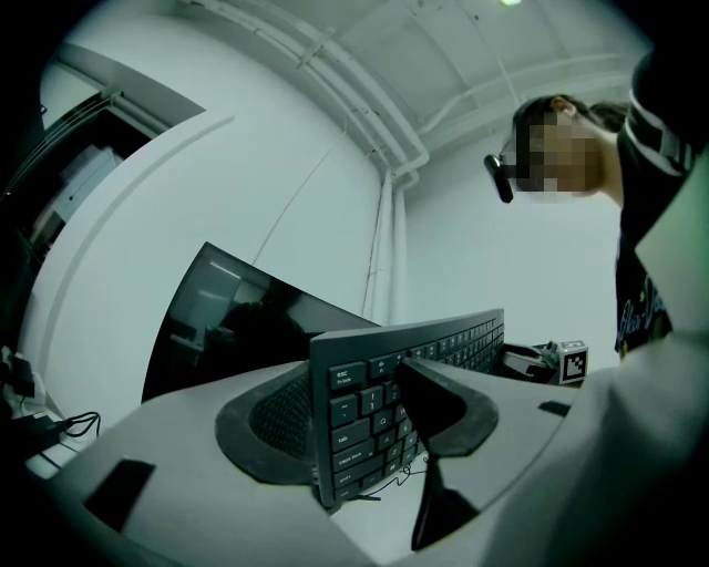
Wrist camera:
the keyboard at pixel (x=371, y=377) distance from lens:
87 mm.
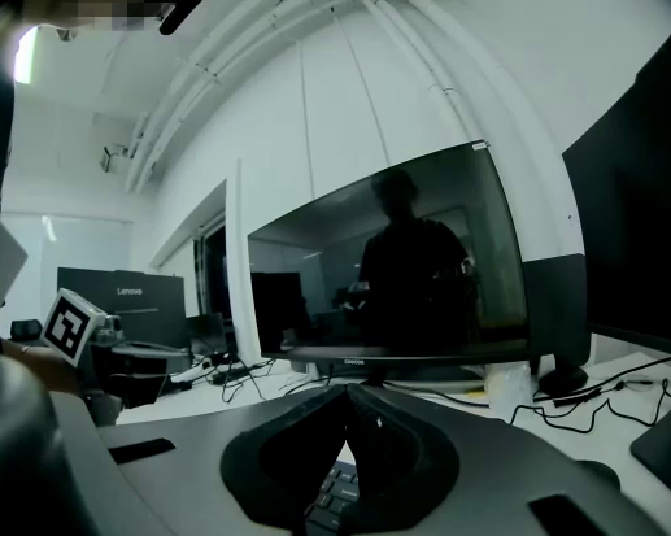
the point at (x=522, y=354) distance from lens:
206 mm.
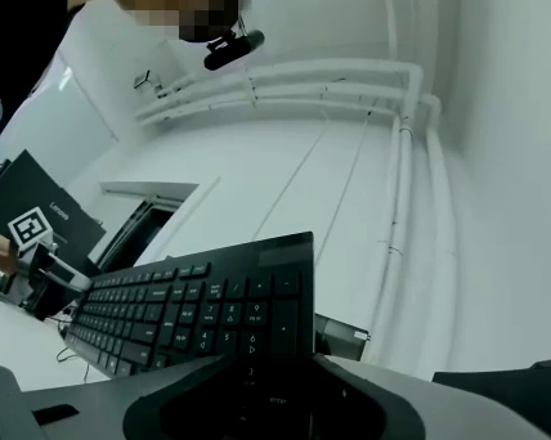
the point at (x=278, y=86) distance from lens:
1534 mm.
